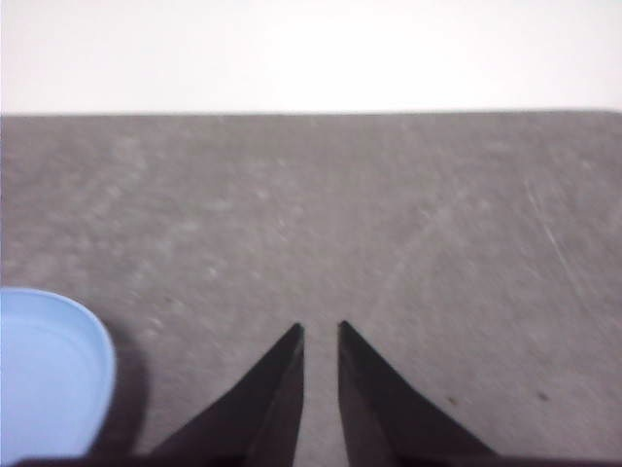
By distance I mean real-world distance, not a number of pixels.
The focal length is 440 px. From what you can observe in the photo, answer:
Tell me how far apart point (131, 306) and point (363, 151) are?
0.36 metres

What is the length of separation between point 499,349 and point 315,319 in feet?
0.40

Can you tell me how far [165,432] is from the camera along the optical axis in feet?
0.78

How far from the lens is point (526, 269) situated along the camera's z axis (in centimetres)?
36.1

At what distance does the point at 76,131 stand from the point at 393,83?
18.46 inches

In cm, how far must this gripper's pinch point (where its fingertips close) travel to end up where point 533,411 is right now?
18.7

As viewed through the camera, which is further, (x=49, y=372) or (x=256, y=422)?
(x=49, y=372)

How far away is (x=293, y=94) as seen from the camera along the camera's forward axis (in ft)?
2.20

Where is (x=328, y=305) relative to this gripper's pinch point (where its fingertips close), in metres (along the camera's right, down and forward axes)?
(0.006, 0.024, 0.199)

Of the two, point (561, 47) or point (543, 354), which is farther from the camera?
point (561, 47)

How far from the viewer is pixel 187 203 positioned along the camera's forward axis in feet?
1.49

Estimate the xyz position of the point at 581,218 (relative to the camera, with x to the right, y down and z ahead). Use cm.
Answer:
(25.6, -1.3, 43.0)

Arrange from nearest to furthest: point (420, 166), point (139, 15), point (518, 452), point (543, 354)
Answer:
point (518, 452) → point (543, 354) → point (420, 166) → point (139, 15)

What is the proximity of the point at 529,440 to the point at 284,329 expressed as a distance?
158 mm

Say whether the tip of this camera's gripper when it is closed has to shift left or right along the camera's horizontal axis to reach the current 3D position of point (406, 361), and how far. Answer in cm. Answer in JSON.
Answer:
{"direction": "right", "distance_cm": 5.5}

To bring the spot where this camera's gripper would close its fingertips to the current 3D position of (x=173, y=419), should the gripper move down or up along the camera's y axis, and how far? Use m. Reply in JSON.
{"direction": "down", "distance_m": 0.074}

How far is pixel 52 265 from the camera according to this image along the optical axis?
1.189ft

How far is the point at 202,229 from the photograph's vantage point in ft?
1.35

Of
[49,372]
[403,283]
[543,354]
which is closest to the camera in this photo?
[49,372]

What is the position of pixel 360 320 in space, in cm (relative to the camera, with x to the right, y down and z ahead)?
(2.9, 6.2, 30.8)

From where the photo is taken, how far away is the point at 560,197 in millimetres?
465

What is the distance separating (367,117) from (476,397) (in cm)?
51.8

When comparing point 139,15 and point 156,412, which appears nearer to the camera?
point 156,412

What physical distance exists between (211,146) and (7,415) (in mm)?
416

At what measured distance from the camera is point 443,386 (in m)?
0.26

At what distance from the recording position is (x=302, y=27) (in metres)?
0.61

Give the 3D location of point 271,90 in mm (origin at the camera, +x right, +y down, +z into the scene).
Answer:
(-72, -214, 667)
